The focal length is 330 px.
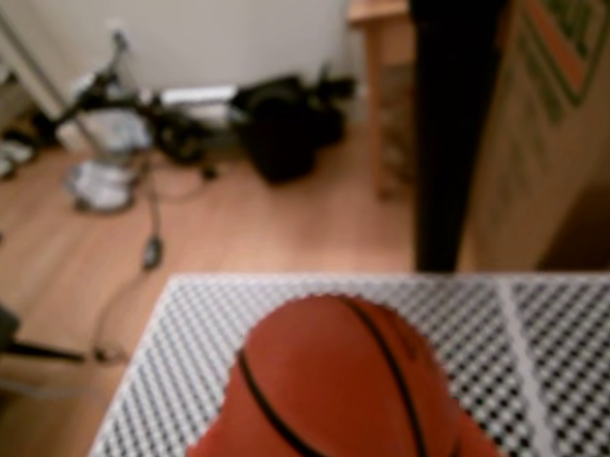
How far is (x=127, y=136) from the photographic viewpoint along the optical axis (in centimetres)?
135.7

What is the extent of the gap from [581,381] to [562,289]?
61mm

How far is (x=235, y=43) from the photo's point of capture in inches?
42.29

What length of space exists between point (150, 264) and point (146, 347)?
78.5cm

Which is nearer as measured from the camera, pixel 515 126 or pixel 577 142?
pixel 577 142

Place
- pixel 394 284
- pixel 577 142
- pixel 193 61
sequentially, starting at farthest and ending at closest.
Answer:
pixel 193 61 > pixel 577 142 > pixel 394 284

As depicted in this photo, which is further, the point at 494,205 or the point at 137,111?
the point at 137,111

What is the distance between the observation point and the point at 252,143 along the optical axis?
1035 millimetres

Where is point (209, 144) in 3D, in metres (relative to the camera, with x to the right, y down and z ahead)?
(-0.362, -0.319, 1.277)

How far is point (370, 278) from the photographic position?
26.2cm

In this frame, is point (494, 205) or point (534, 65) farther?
point (494, 205)

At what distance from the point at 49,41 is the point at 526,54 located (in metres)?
1.470

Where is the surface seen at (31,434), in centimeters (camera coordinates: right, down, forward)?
(-63.9, 48.1, 75.3)

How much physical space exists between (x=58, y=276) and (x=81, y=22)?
84.1 cm

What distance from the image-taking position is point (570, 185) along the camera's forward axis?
35.9 cm

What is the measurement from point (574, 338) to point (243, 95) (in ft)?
3.545

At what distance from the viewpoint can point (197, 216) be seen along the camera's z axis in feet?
3.632

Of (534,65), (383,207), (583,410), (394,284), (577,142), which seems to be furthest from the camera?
(383,207)

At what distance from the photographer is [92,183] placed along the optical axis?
1235 mm

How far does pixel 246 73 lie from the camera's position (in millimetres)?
1141

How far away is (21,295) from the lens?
40.72 inches

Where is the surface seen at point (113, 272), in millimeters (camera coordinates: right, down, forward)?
(-580, 135, 1014)

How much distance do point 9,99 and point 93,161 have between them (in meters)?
0.817
